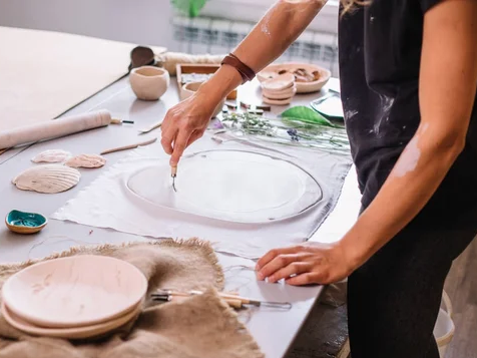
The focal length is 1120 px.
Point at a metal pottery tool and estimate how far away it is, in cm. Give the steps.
Location: (224, 297)
Endpoints: (153, 293), (291, 306)
Size in pixels = sqrt((291 - 153)^2 + (306 - 293)^2) = 139 px
Real size: about 19.0 cm
Depth = focal length * real size / size in pixels = 1120 * 19.0 / 139 = 153.1 cm
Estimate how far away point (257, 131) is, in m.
2.161
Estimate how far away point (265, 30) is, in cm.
193.3
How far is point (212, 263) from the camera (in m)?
1.650
